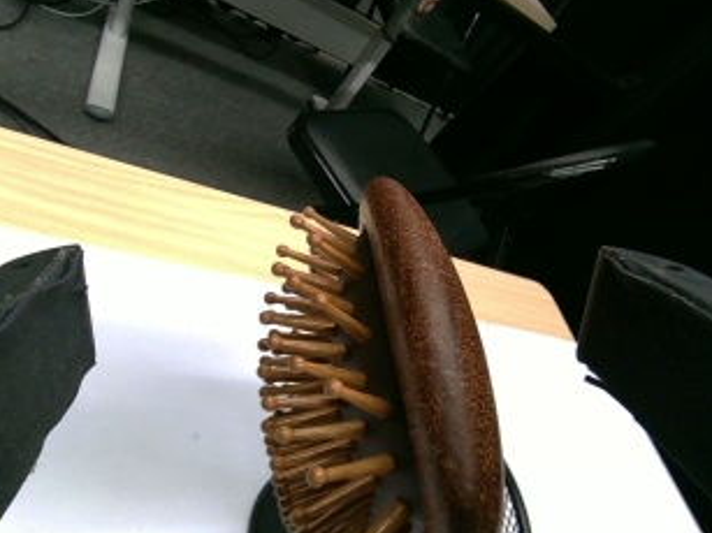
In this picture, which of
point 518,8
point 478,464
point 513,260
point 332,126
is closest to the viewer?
point 478,464

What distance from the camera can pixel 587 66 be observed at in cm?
122.8

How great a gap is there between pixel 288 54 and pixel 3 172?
2.062m

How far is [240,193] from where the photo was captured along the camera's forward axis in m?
1.475

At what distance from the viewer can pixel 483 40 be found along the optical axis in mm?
2069

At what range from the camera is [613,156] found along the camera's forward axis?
732 millimetres

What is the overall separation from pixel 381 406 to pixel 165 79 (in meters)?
1.735

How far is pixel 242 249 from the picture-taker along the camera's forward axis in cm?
38.1

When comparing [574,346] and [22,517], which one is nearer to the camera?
[22,517]

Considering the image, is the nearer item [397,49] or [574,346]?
[574,346]

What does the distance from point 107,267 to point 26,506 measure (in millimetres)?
132

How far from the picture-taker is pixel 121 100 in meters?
1.402

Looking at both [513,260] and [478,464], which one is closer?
[478,464]

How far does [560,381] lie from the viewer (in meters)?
0.505

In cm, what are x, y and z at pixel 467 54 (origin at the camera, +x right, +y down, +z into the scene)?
(44.0, -85.3, 206.7)

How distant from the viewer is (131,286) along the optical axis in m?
0.283

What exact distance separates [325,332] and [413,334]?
15 millimetres

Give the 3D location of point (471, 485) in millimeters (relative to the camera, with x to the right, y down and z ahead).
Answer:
(16, 30, 70)

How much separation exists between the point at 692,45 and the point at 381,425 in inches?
54.17

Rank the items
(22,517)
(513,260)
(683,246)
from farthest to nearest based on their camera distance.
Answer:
(513,260) > (683,246) > (22,517)

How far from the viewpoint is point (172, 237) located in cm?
34.7

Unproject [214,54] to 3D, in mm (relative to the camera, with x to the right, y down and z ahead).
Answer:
(-529, -793, 1826)
